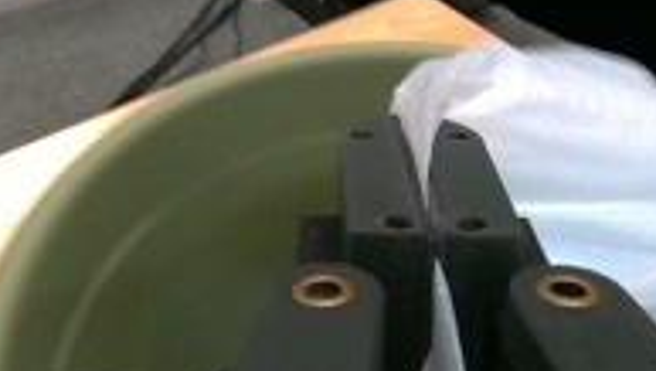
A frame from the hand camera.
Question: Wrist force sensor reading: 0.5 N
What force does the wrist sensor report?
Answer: 0.5 N

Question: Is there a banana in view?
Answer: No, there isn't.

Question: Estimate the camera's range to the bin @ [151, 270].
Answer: 8.5 in.

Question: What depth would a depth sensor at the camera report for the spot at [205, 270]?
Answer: 9.4 in.

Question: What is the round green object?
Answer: It looks like a large bowl or tub.

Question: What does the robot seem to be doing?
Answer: Handling thin white plastic or cloth

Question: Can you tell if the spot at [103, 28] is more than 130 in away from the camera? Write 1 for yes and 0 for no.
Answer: 0

